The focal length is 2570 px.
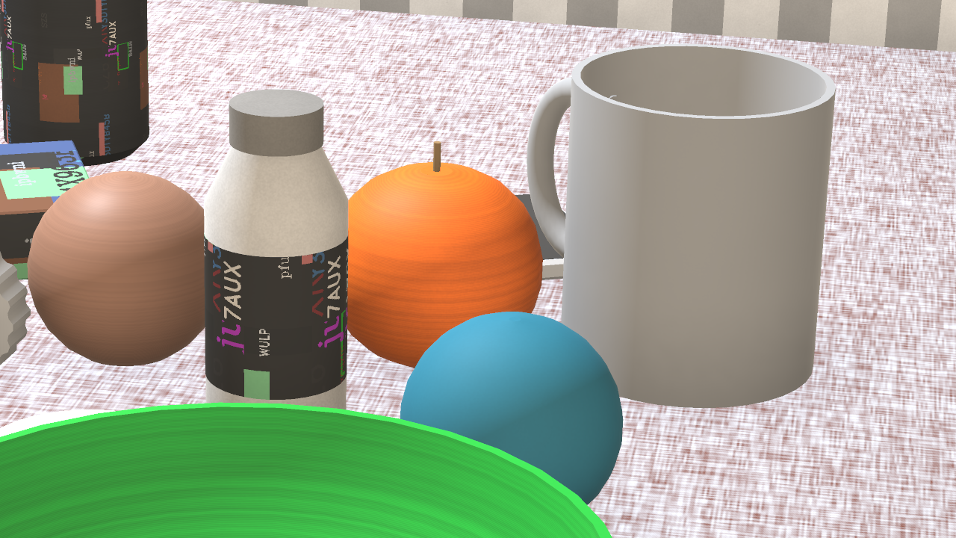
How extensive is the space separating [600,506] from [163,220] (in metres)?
0.179

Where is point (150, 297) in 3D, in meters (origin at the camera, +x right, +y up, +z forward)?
(-0.108, -0.009, 0.848)

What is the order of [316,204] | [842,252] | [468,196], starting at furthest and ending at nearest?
[842,252] > [468,196] > [316,204]

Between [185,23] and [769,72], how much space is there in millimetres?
474

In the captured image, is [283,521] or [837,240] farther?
[837,240]

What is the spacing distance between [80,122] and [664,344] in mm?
324

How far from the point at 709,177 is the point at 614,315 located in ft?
0.201

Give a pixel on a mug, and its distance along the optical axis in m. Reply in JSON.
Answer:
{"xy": [690, 217], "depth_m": 0.840}

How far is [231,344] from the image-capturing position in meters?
0.821

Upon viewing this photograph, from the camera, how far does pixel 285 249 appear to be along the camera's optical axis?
0.806 metres

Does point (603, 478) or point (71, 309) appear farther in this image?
point (71, 309)

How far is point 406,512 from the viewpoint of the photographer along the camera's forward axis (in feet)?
2.294

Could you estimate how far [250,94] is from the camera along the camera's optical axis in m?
0.820

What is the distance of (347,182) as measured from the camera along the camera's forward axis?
1.074m

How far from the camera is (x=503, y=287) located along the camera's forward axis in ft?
2.815

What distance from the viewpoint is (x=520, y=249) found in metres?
0.863

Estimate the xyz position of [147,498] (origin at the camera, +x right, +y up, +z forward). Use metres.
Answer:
(-0.091, -0.063, 0.704)

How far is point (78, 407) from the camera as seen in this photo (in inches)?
33.46
